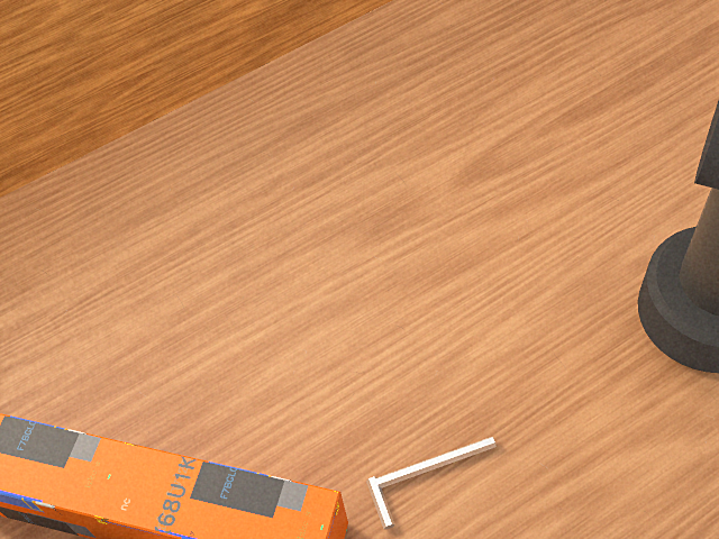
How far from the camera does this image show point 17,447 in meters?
0.45

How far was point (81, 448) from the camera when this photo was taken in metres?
0.45

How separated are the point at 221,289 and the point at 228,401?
7.0 cm

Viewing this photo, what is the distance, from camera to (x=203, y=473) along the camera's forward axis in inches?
17.21

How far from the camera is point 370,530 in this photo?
46.4 centimetres

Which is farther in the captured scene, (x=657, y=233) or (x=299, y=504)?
(x=657, y=233)

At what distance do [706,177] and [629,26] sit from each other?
0.27 m

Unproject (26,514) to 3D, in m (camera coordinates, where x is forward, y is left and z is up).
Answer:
(0.462, 0.160, -0.118)

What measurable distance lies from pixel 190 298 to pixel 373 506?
16.1 centimetres

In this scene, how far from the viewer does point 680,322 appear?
1.558ft

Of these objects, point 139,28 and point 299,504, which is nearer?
point 299,504

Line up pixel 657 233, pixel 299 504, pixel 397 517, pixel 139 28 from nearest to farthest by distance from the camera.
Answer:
pixel 299 504 < pixel 397 517 < pixel 657 233 < pixel 139 28

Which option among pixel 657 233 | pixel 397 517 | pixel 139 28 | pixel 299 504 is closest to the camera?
pixel 299 504

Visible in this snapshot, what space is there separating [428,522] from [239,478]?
0.317 ft

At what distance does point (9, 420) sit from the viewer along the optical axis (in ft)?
1.50

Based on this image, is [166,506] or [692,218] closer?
[166,506]

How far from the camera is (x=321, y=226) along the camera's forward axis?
1.848 feet

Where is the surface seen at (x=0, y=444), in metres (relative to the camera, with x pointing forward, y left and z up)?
(0.452, 0.169, -0.082)

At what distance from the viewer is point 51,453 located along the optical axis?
448 millimetres

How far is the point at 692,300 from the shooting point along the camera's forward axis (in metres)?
0.48

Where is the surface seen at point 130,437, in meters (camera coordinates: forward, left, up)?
(0.499, 0.119, -0.087)

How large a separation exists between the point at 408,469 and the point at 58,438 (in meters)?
0.17

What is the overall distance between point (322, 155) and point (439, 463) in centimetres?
21.3
